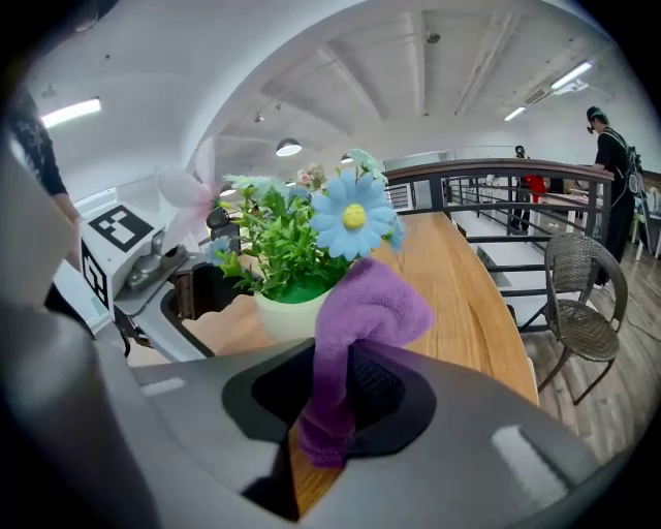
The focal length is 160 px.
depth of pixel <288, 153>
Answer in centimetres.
approx. 274.8 centimetres
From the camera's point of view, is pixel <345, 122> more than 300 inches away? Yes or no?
no
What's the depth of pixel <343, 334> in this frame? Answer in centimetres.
approx. 9.5 centimetres
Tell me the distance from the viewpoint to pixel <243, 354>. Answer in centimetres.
approx. 6.5 centimetres
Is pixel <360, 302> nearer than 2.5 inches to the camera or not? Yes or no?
no
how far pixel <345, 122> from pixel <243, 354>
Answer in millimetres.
approx. 6443 millimetres
